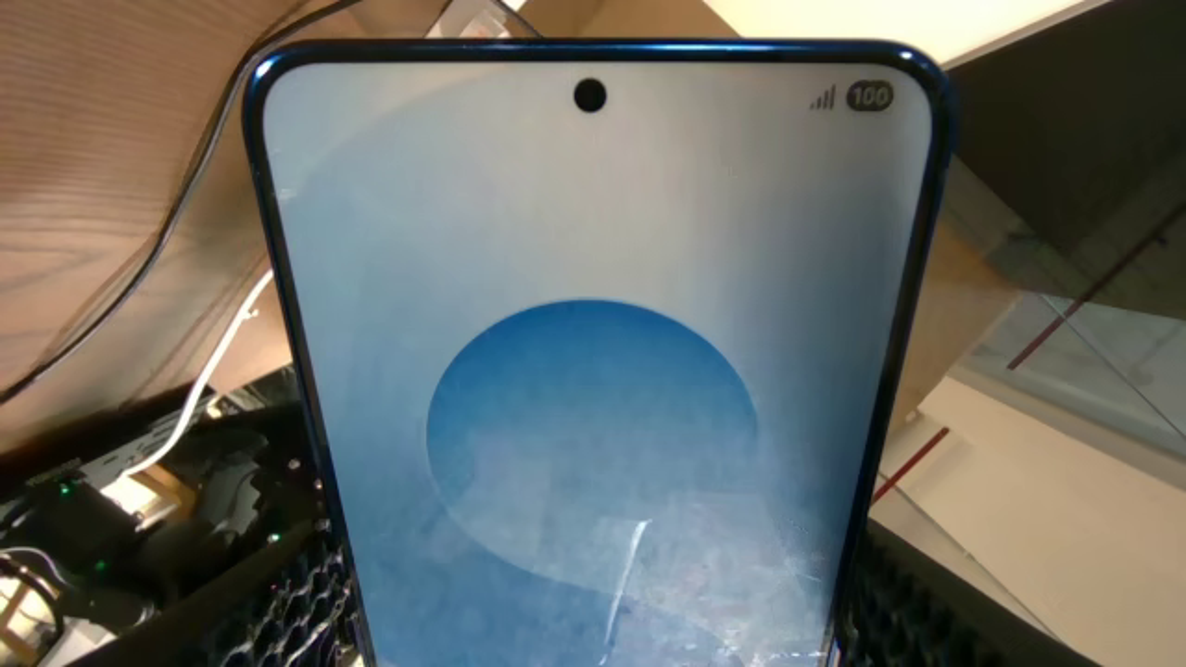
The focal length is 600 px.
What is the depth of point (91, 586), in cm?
41.2
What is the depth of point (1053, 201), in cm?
83.6
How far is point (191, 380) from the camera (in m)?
0.61
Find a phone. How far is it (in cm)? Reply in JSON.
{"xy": [599, 228], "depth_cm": 7.0}
